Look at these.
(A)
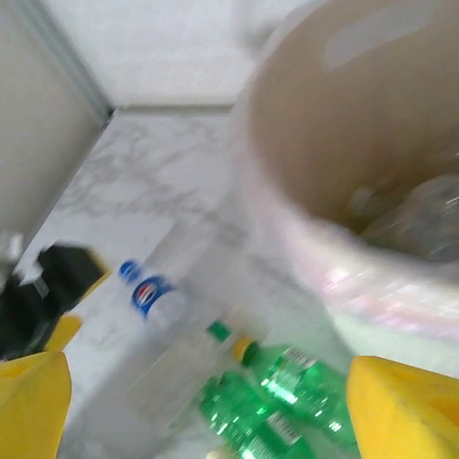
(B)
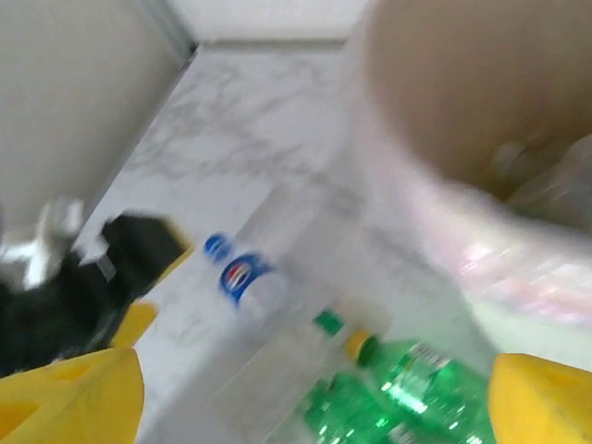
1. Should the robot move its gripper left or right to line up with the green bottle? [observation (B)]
Right
